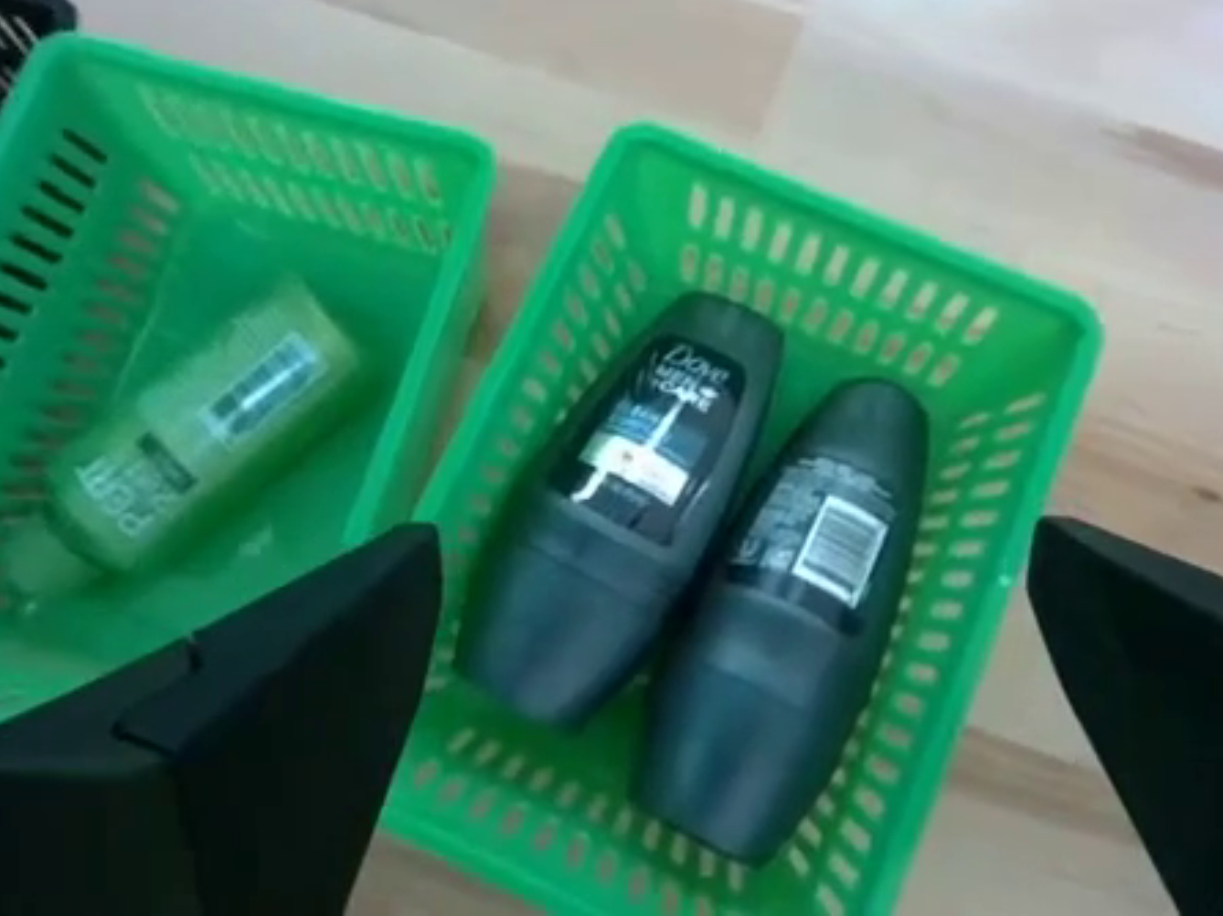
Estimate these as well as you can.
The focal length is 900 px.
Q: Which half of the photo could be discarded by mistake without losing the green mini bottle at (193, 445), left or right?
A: right
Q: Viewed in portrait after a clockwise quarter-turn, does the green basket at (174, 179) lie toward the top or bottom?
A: top
